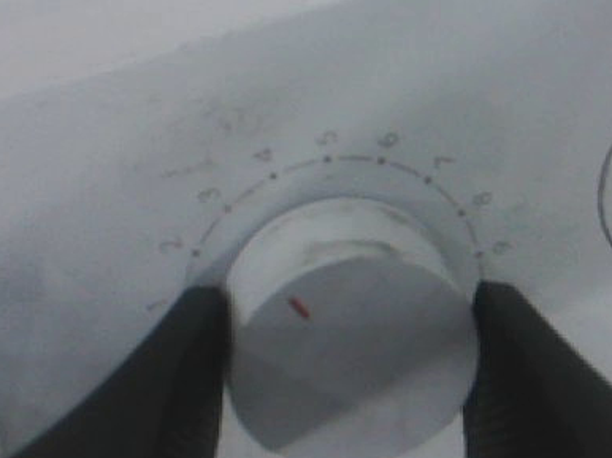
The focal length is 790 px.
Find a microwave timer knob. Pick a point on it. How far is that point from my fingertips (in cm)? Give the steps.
Where the fingertips would meet: pixel (341, 352), depth ≈ 12.0 cm
Microwave timer knob: pixel (340, 376), depth ≈ 11.0 cm
Ahead = object depth − fingertip depth = 11.0 − 12.0 = -1.0 cm
Right of the fingertips ≈ 0.0 cm
Down from the fingertips ≈ 0.1 cm
Distance = √(ahead² + right² + down²) = √((-1.0)² + 0.0² + 0.1²) = 1.0 cm
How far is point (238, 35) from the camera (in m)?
0.109
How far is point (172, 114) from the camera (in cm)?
11.1
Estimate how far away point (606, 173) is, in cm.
12.7
